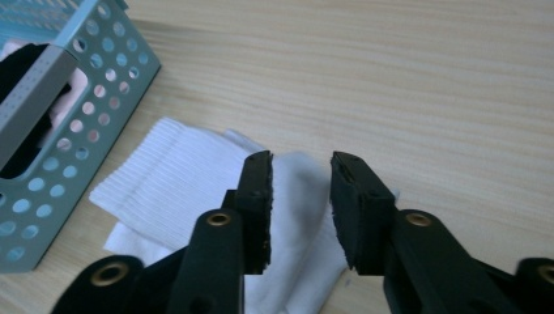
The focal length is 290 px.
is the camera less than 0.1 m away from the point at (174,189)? No.
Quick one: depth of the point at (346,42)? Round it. 0.23 m.
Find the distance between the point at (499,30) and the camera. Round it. 0.21 m.
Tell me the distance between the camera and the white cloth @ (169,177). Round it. 0.19 m.
